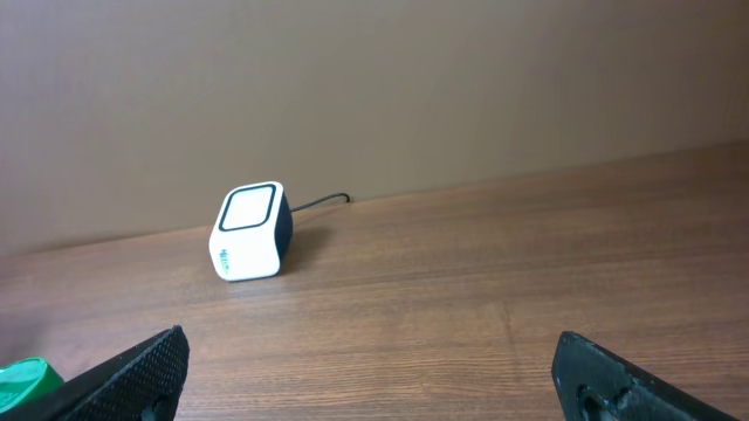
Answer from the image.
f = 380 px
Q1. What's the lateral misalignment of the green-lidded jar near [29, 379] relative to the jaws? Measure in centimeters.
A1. 25.7 centimeters to the left

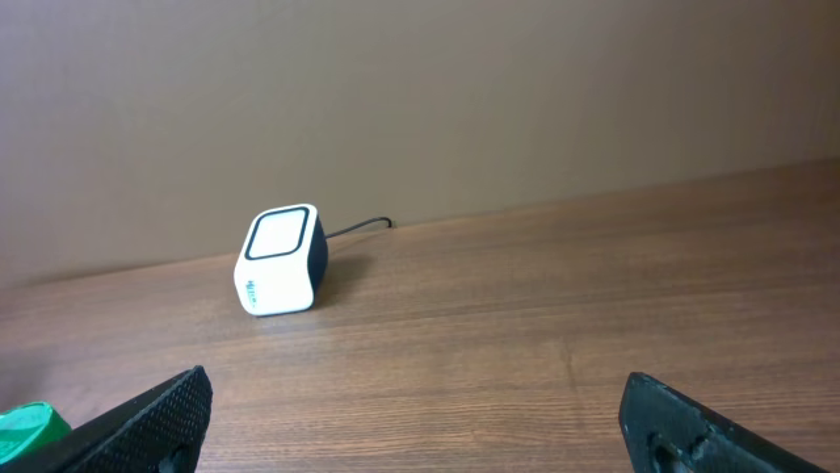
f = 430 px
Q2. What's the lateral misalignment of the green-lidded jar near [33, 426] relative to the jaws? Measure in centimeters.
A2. 25.7 centimeters to the left

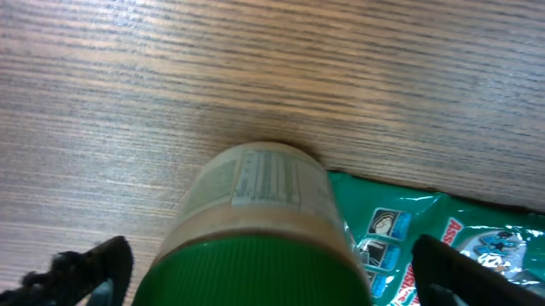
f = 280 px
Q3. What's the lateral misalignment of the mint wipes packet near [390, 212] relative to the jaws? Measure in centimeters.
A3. 5.8 centimeters to the right

